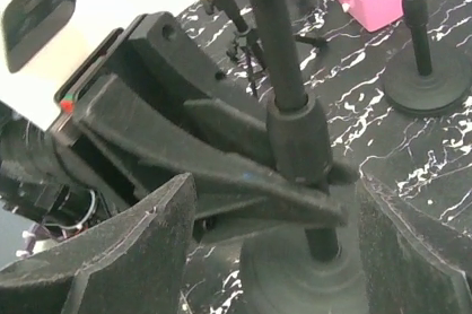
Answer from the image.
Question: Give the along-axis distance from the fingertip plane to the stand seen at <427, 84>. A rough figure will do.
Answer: 12 inches in the pointing direction.

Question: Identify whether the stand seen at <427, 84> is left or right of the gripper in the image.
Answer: It's right for the stand seen at <427, 84>.

